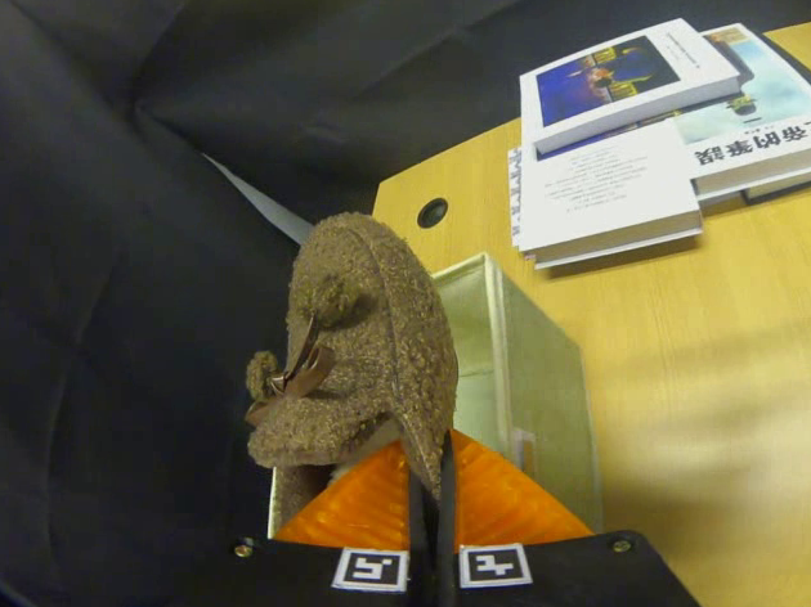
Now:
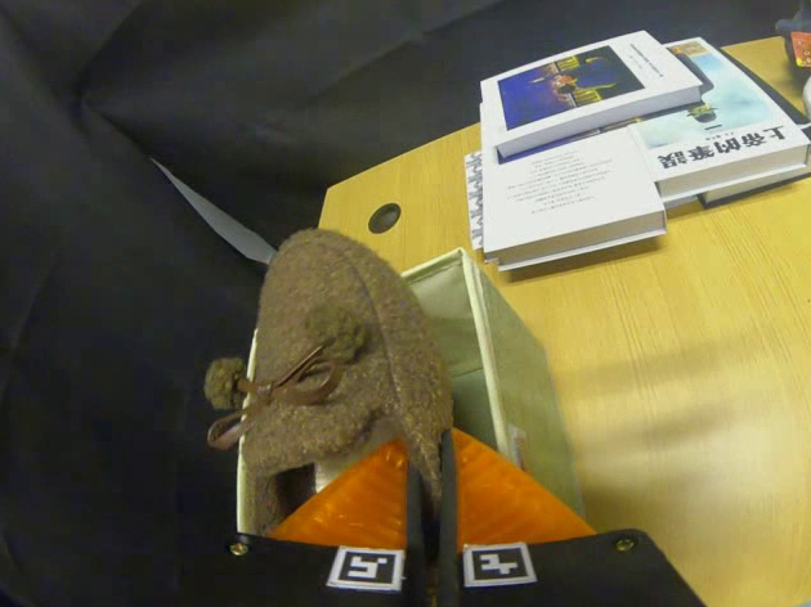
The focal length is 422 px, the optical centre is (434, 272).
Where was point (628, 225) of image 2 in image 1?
[665, 224]
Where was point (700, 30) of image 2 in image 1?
[740, 16]
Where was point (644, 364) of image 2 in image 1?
[676, 366]
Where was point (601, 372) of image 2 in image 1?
[632, 373]
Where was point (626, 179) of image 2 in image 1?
[661, 176]
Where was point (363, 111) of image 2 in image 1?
[410, 107]
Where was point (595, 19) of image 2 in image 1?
[633, 7]
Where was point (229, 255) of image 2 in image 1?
[290, 250]
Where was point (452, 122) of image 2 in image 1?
[495, 117]
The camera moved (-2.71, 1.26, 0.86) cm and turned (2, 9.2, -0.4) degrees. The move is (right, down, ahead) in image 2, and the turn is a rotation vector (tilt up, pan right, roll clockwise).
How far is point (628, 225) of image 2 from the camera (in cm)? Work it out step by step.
Match in image 1: (665, 224)
Lens distortion: too large to triangulate
Depth by eye ≈ 32.7 cm
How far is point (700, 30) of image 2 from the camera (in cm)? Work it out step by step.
Match in image 1: (740, 16)
Lens distortion: too large to triangulate
Depth by eye ≈ 48.1 cm
